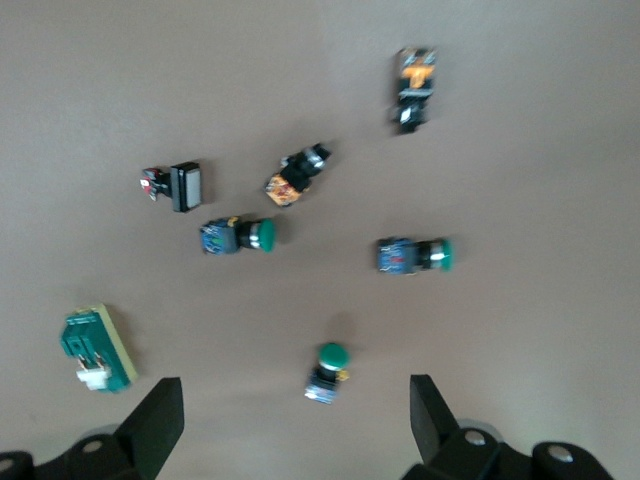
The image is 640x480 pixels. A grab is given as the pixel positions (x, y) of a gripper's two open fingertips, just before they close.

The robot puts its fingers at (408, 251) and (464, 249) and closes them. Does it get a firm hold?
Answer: No

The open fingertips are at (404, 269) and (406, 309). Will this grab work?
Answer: No

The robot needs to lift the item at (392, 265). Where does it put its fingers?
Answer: [[373, 251], [453, 250]]

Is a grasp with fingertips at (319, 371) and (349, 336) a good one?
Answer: No

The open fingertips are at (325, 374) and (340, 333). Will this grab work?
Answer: No

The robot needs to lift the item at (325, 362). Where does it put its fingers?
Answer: [[308, 359], [357, 372]]

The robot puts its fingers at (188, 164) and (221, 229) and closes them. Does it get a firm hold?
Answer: No

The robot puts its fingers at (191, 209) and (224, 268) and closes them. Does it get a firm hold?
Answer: No

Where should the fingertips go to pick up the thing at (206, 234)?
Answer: [[237, 207], [244, 253]]

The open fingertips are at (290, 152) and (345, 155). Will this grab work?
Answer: No

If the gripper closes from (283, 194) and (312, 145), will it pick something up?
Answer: No

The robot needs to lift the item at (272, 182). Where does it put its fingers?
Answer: [[275, 152], [319, 187]]

